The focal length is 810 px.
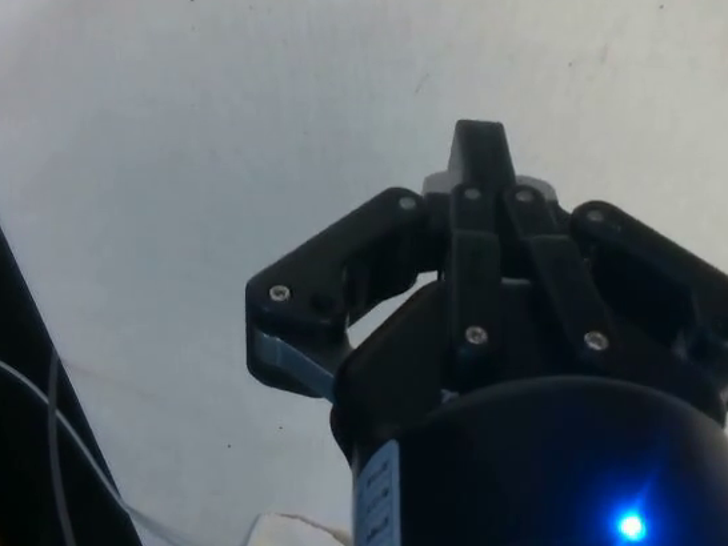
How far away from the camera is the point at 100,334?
2.076ft

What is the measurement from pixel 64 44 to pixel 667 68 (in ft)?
1.11

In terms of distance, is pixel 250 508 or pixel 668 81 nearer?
pixel 668 81

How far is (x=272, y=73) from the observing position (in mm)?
470

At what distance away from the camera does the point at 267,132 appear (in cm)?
49.5

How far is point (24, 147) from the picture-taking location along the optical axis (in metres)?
0.52

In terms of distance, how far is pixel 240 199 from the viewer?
0.53 meters

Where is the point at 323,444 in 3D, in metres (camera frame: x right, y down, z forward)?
(-0.035, 0.146, 0.693)

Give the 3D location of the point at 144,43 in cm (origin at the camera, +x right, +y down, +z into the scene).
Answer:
(-12.5, -13.1, 46.6)

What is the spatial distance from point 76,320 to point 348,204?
246 millimetres

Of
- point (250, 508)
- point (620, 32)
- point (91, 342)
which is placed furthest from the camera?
point (250, 508)

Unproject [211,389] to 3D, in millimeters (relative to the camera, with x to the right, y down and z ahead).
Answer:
(-124, 95, 662)

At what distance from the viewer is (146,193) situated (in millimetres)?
537

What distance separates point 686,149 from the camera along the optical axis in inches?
18.58

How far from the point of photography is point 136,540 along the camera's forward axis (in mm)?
835

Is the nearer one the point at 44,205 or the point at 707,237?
the point at 707,237

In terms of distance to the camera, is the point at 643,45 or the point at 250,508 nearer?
the point at 643,45

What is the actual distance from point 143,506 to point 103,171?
0.39 metres

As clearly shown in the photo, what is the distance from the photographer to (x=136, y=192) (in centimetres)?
53.7

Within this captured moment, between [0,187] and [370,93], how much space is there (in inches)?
10.27

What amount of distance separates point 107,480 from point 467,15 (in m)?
0.56

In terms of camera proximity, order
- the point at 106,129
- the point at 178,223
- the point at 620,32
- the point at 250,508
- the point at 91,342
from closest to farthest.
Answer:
the point at 620,32 < the point at 106,129 < the point at 178,223 < the point at 91,342 < the point at 250,508

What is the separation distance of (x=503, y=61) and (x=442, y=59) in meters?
0.03
